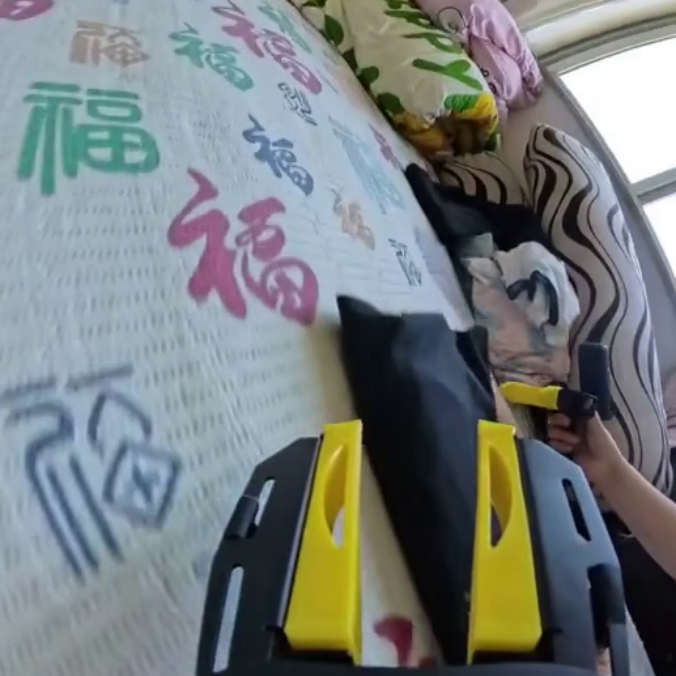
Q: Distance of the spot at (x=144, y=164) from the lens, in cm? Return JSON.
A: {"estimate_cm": 22.1}
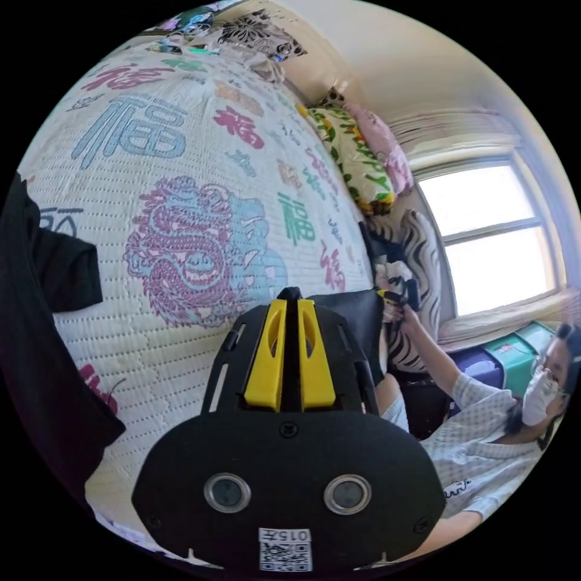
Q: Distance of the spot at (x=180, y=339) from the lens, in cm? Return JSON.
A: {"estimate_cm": 12.8}
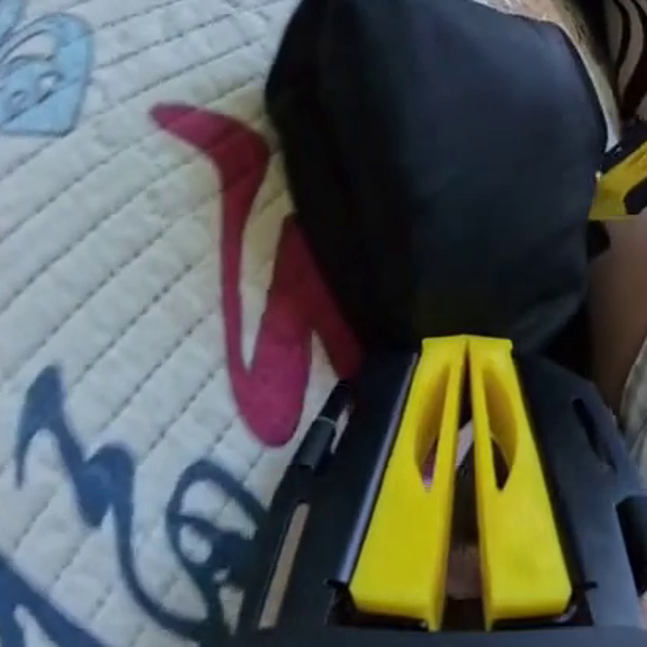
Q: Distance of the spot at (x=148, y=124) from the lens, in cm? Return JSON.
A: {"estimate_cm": 14.1}
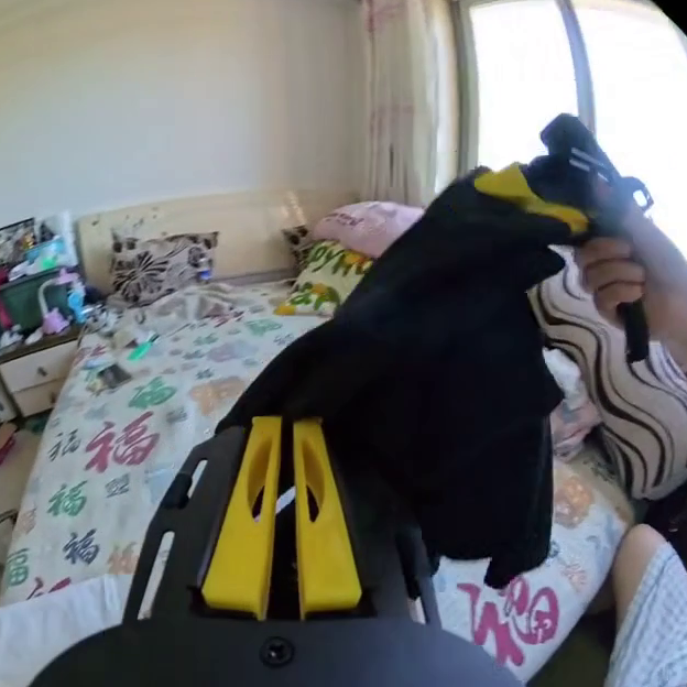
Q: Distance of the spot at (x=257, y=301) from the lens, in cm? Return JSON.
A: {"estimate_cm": 172.2}
